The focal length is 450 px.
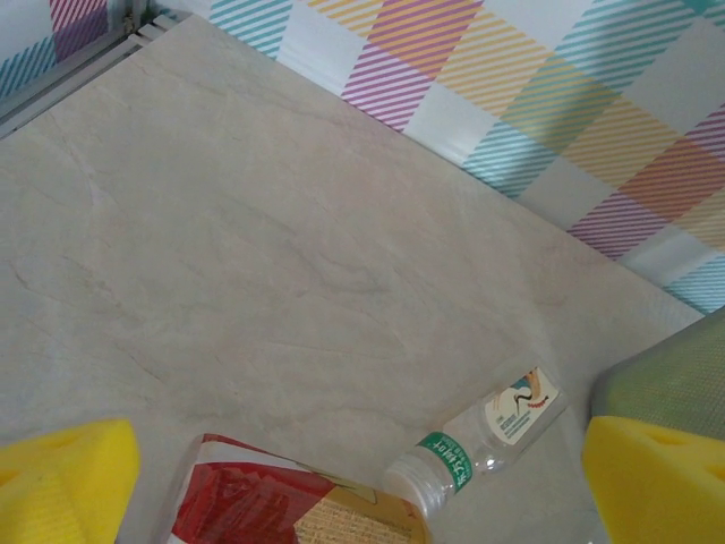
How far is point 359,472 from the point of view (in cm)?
31.0

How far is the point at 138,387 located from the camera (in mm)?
282

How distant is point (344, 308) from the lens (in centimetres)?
37.9

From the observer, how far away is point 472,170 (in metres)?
0.571

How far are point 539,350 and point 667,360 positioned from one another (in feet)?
0.355

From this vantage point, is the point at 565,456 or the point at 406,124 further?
the point at 406,124

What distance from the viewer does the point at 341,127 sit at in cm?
51.1

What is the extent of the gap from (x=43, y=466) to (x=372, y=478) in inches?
10.80

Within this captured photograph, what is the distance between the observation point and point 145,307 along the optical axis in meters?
0.311

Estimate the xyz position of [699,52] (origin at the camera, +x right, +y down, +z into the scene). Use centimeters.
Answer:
(32.6, -21.0, 41.9)

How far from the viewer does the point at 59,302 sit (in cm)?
28.9

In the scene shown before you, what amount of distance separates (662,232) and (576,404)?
29.0 cm

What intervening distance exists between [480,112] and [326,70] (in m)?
0.187

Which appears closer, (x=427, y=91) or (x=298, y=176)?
(x=298, y=176)

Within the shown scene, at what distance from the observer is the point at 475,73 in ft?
1.586

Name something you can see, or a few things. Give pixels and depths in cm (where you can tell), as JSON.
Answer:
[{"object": "green band", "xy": [445, 459]}, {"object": "red-and-gold bottle", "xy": [306, 510], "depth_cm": 22.4}]

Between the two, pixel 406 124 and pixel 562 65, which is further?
pixel 406 124

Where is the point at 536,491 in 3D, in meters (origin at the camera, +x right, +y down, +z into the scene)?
(0.147, 0.178, 0.360)
